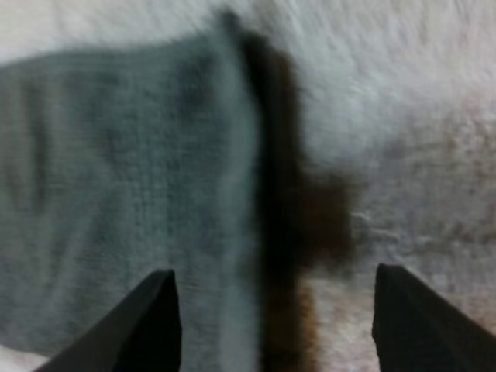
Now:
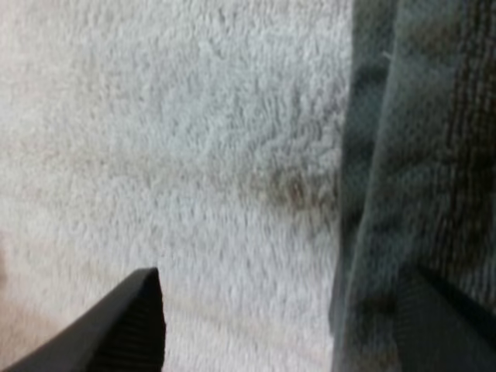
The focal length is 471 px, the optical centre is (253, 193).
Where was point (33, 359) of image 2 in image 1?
on the gripper
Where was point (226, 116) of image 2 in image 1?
out of view
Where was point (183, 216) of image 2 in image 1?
out of view
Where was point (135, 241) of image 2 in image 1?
out of view
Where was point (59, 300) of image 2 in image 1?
out of view
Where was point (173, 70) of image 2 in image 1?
out of view
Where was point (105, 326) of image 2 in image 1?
on the gripper
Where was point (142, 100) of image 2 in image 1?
out of view
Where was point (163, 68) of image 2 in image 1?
out of view
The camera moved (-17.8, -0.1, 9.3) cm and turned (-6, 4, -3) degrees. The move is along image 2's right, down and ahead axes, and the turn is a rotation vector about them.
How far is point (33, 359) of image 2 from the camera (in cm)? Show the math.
Same point in image 1: it moves with the camera, so can't triangulate
Estimated depth ≈ 7.2 cm
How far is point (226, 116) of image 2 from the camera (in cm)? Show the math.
Same point in image 1: out of view, so can't triangulate
Estimated depth ≈ 17.9 cm
